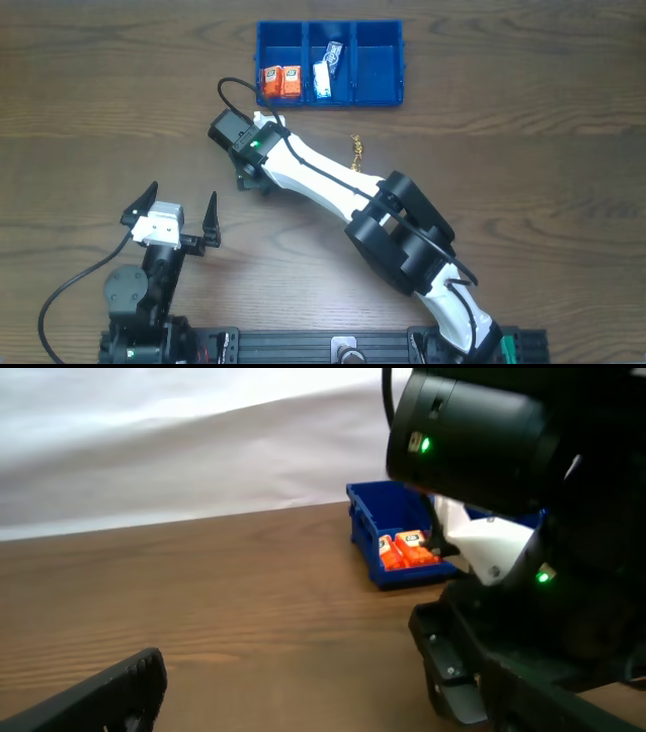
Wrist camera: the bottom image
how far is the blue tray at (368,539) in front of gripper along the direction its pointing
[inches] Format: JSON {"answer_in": 11.9}
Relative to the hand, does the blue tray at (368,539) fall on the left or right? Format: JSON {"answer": "right"}
